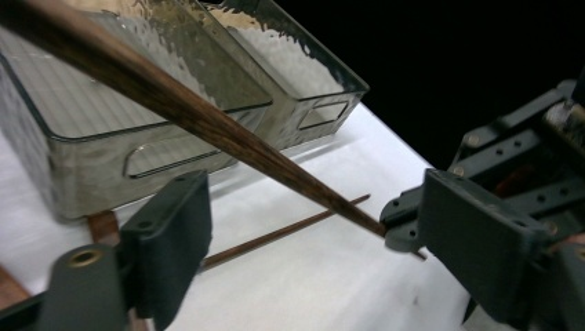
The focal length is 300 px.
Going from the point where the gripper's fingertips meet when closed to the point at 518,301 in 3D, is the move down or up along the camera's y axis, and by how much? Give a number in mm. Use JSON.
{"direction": "down", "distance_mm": 24}

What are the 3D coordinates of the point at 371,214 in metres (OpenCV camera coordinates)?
(0.088, 0.053, 0.330)

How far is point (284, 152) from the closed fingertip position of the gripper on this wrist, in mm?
220

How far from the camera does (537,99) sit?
15.8 cm

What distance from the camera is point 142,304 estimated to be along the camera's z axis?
0.066 meters

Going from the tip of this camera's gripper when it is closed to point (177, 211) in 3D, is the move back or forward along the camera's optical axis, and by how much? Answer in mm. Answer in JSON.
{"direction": "back", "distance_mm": 41}

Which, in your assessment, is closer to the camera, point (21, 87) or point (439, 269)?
point (21, 87)

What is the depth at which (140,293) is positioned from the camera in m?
0.066

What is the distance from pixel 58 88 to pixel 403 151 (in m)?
0.439

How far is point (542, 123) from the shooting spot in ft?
0.493

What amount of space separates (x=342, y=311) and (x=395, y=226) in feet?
0.401

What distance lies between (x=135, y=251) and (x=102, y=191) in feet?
0.463

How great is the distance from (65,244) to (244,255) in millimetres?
113

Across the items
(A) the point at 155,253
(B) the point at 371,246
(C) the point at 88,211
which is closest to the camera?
(A) the point at 155,253

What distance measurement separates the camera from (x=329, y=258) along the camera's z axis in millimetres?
263

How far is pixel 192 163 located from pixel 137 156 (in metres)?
0.051

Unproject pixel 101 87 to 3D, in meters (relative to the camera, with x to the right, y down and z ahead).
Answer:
(-0.172, -0.071, 0.268)

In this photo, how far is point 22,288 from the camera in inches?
5.90

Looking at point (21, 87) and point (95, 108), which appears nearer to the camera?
point (21, 87)

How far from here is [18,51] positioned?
25.2cm

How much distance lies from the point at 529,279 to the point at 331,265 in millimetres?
203

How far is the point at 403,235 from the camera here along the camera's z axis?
0.142 metres

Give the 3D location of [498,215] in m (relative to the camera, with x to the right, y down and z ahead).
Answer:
(0.049, 0.012, 0.071)

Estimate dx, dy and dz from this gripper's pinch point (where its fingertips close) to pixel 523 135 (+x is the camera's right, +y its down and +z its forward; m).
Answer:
(0.108, -0.023, 0.037)

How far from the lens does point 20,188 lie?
7.28 inches

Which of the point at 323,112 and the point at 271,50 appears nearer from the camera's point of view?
the point at 323,112

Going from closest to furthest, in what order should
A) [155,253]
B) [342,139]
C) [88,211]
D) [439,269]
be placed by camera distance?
[155,253] → [88,211] → [439,269] → [342,139]
